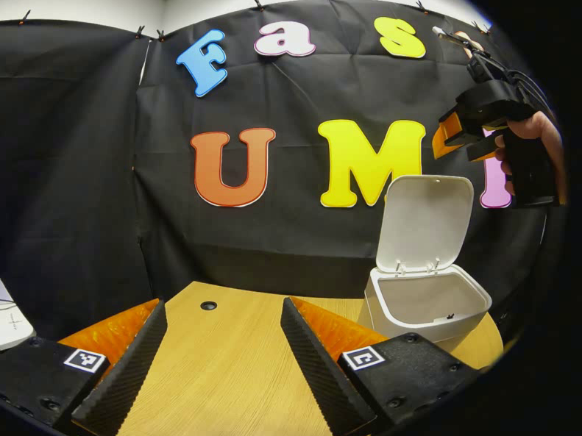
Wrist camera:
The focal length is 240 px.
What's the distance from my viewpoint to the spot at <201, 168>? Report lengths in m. 0.741
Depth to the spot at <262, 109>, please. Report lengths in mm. 686
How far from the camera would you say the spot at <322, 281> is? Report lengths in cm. 79.3
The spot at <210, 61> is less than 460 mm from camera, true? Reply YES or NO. NO
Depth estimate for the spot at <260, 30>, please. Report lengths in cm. 60.3
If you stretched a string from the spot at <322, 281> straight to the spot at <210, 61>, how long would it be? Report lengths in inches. 38.9
